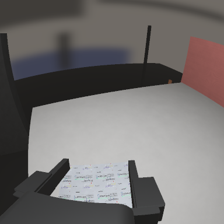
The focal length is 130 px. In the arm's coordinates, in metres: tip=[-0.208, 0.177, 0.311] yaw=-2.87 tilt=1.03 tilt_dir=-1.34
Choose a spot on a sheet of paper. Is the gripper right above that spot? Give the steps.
Sheet of paper: pixel (97, 184)
Going straight down, the gripper lands at: (105, 211)
Offset right in the picture ≈ -0.025 m
Offset up in the picture ≈ 0.079 m
Picture right, in the arm's axes = (cos(yaw), sin(yaw)) = (cos(-2.87), sin(-2.87)) = (-0.963, -0.268)
Picture up, in the arm's axes = (-sin(yaw), cos(yaw)) = (0.268, -0.963)
Move = offset right × picture right + offset up × picture up = -0.025 × (-0.963, -0.268) + 0.079 × (0.268, -0.963) = (0.045, -0.069) m
New position = tip + move = (-0.208, 0.177) + (0.045, -0.069) = (-0.163, 0.108) m
Length of the move = √(0.045² + (-0.069)²) = 0.082 m
Lined up (within 0.02 m)? 0.082 ≥ 0.02, so no
